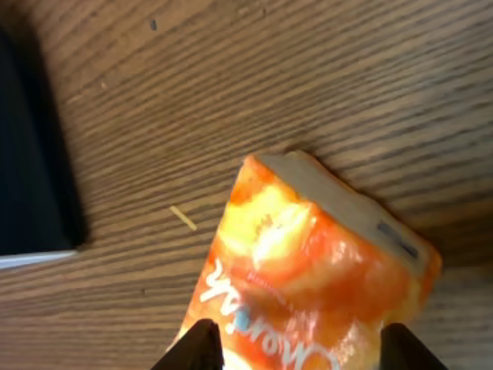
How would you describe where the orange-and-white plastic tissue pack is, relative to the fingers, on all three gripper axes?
0.2 cm to the right, 0.8 cm up, 1.5 cm forward
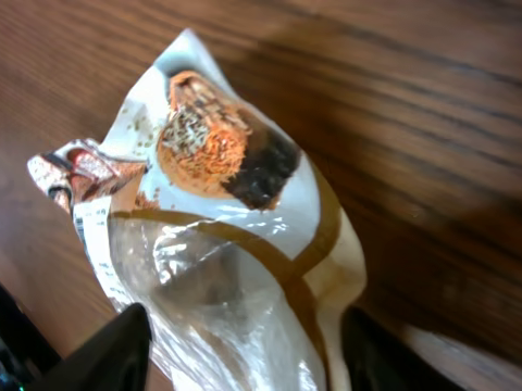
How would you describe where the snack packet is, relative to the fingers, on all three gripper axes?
1.5 cm to the left, 3.1 cm up, 1.2 cm forward
